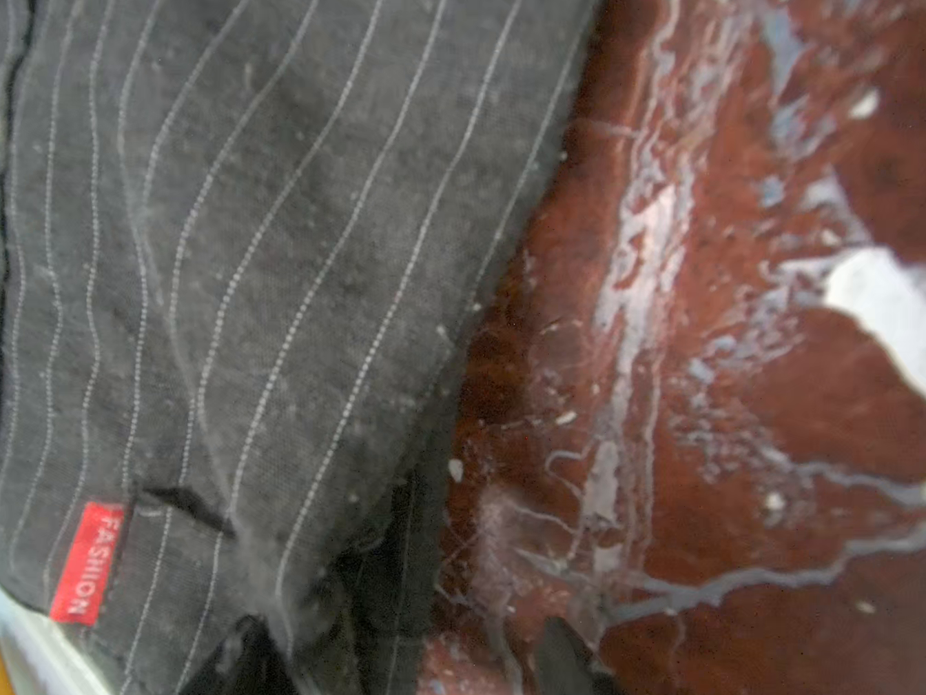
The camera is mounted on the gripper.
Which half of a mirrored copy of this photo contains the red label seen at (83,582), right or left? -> right
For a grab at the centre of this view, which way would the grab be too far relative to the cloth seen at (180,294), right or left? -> right
